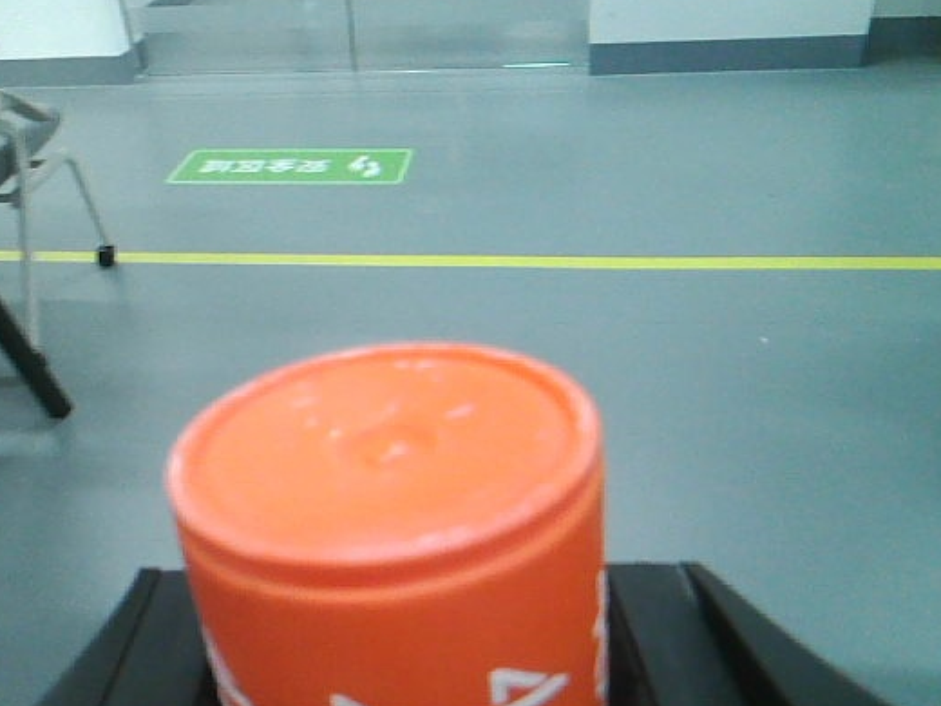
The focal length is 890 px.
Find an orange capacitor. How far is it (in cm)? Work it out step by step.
Location: (386, 505)
Edges: (196, 598), (603, 593)
Apparent size = sqrt((603 - 196)**2 + (598 - 593)**2) = 407 px
Real size ~ 4.0 cm
Depth = focal length * real size / apparent size = 890 * 4.0 / 407 = 8.7 cm
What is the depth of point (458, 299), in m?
2.111
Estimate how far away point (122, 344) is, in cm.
206.7
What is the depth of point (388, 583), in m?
0.079
